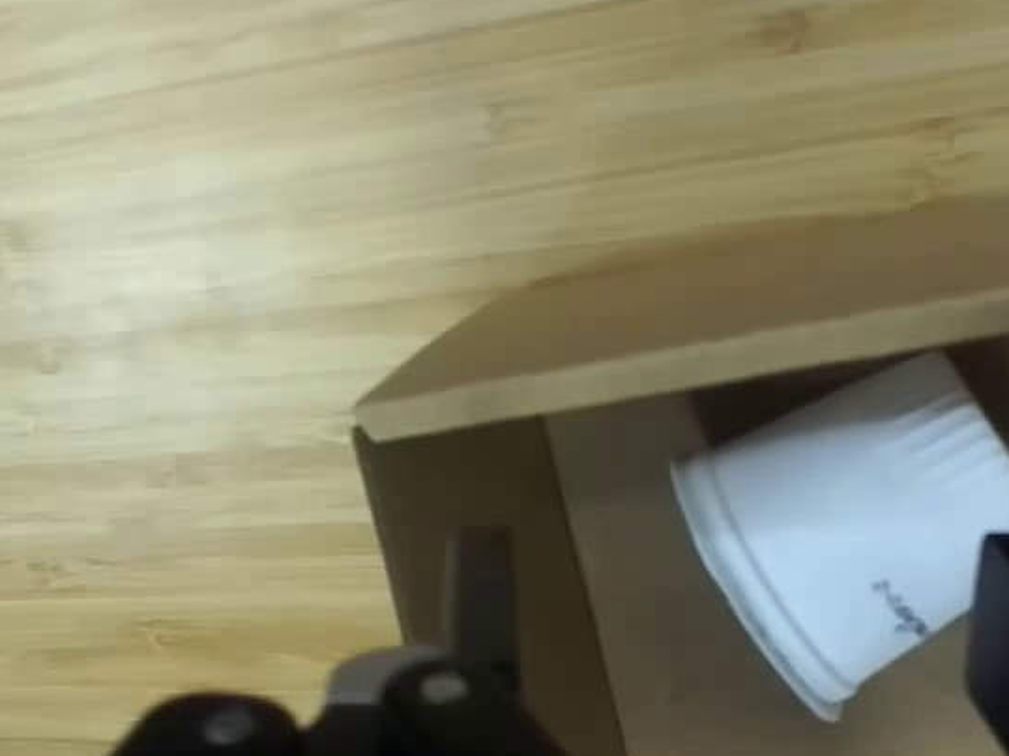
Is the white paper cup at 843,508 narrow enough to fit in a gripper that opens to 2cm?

no

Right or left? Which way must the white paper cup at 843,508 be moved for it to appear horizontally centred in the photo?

left

